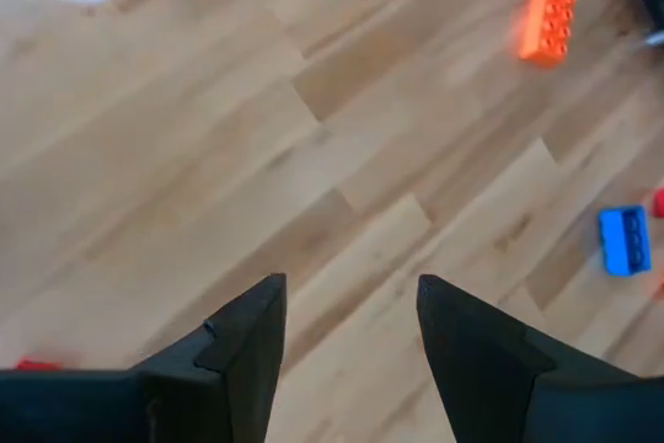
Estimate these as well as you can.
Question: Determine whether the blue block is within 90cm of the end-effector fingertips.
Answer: yes

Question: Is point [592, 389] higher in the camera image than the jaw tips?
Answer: No.

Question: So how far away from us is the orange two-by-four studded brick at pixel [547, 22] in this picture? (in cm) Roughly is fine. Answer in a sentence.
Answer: It's 35cm away.

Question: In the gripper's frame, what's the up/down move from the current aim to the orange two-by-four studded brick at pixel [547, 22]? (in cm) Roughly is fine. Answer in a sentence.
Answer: Nudge it 10cm up.

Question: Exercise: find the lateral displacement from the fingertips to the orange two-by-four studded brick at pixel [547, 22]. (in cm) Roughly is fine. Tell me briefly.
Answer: Close to 19cm to the right.

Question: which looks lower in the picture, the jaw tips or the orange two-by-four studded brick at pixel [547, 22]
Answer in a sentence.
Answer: The jaw tips are lower in the picture.

